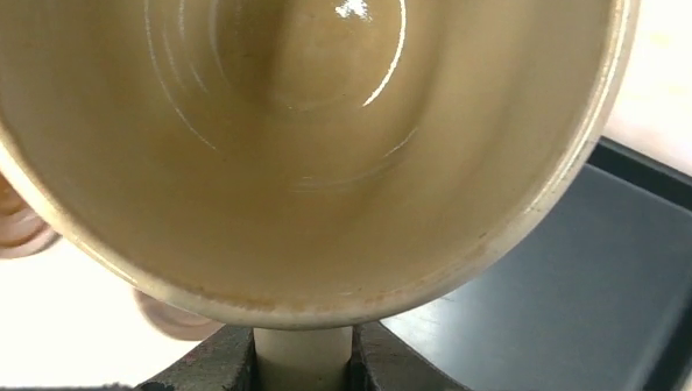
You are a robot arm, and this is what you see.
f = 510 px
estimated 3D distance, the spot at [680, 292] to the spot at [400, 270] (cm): 37
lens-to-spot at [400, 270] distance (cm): 7
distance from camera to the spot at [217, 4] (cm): 13
